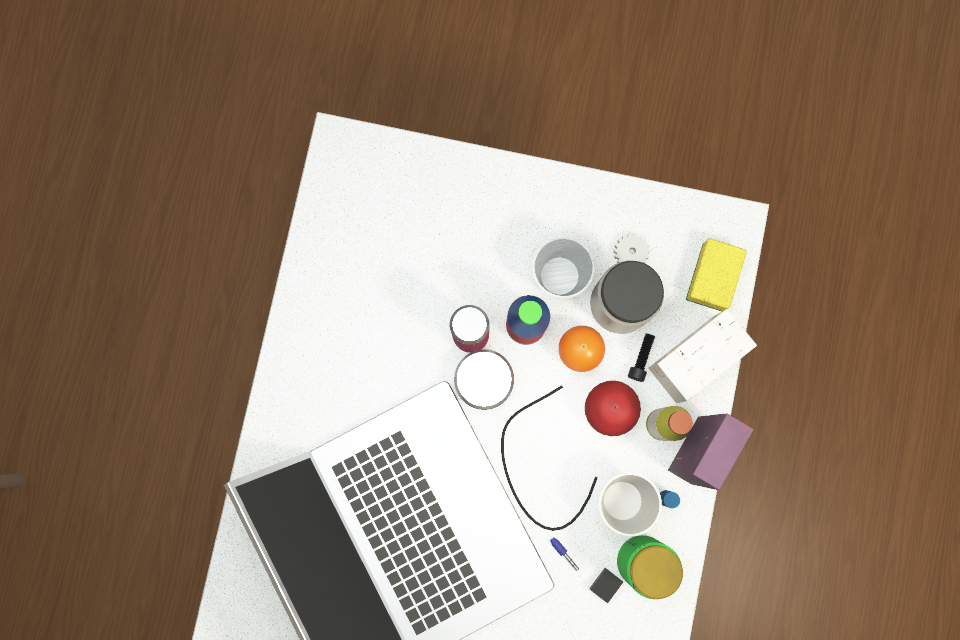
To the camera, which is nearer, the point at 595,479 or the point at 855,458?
the point at 595,479

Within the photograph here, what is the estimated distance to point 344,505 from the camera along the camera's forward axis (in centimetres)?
145.1

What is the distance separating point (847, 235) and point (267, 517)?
156.6cm

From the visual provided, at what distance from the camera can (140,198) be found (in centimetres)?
234.4

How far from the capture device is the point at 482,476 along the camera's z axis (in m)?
1.455

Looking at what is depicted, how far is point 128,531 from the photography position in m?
2.257

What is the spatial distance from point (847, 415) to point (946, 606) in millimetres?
458

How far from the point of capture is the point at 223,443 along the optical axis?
7.474 ft

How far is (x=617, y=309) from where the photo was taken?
1.365 m

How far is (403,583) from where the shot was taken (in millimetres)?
1438

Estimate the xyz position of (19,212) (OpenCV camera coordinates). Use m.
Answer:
(-1.051, -0.245, 2.342)

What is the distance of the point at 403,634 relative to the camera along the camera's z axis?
1.430 meters

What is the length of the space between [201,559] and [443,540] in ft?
3.288

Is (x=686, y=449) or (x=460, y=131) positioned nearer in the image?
(x=686, y=449)

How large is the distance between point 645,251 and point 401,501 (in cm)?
50.2

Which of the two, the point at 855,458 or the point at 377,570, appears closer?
the point at 377,570

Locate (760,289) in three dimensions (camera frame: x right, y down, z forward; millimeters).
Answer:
(632, -69, 2311)

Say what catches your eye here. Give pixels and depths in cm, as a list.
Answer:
- can (469, 328): 135.7 cm
- plug (563, 552): 144.2 cm
